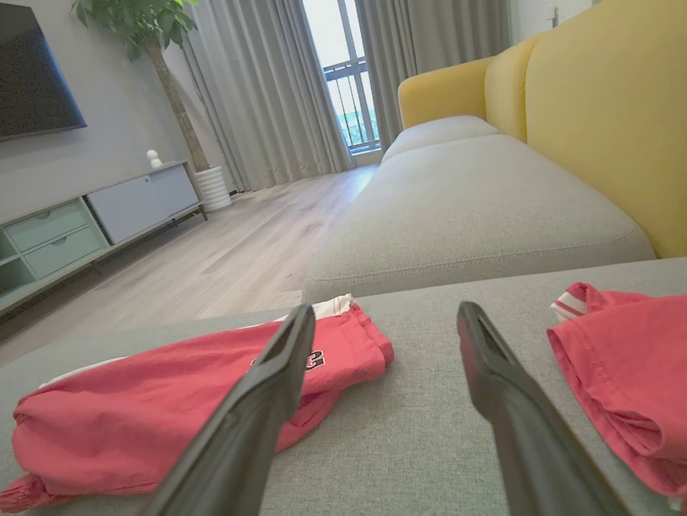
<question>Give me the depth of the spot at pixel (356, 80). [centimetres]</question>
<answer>That's 355.5 centimetres.</answer>
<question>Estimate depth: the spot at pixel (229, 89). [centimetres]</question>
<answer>Estimated at 370.6 centimetres.</answer>
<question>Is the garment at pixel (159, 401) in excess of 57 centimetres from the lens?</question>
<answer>No.</answer>
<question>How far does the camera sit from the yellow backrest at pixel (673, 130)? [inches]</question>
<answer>I'd estimate 16.8 inches.</answer>
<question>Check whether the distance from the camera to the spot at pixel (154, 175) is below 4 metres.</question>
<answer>Yes.</answer>
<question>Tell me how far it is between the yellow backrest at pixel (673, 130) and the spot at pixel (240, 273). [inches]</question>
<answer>About 62.8 inches.</answer>
